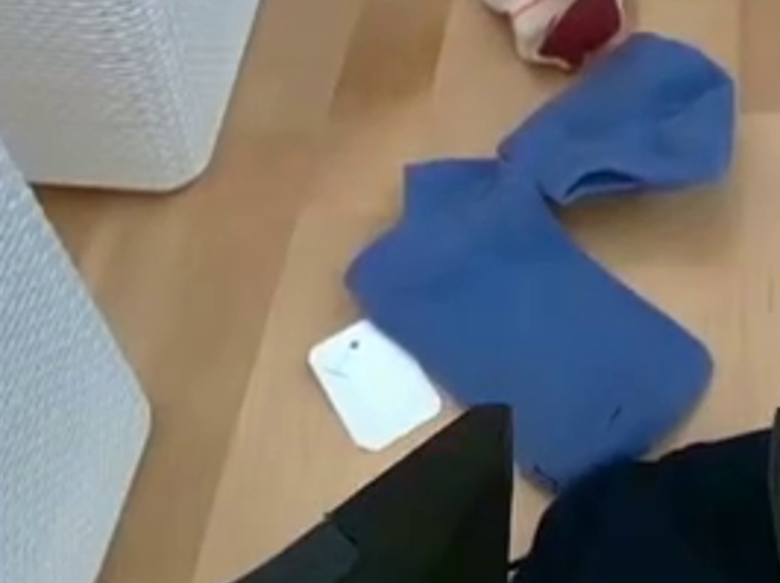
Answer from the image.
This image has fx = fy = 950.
Q1. Give me the width of the small white tag @ (379, 391), please. Roughly is fine.
A1. 0.03 metres.

Q2. From the camera, how far is the small white tag @ (379, 391)? Roughly is fine.
A2. 0.35 metres.

